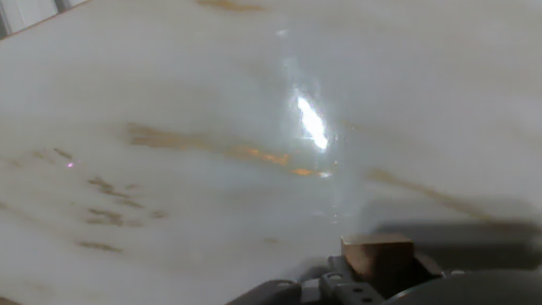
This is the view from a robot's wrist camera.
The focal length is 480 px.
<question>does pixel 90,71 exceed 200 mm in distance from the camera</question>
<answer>yes</answer>
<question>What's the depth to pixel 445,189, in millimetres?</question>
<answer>roughly 274 mm</answer>
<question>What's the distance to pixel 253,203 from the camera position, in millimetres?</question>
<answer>roughly 290 mm</answer>
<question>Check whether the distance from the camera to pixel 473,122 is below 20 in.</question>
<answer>yes</answer>
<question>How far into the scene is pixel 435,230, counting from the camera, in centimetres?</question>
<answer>roughly 27.4 cm</answer>
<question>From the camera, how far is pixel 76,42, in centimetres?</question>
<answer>roughly 31.2 cm</answer>
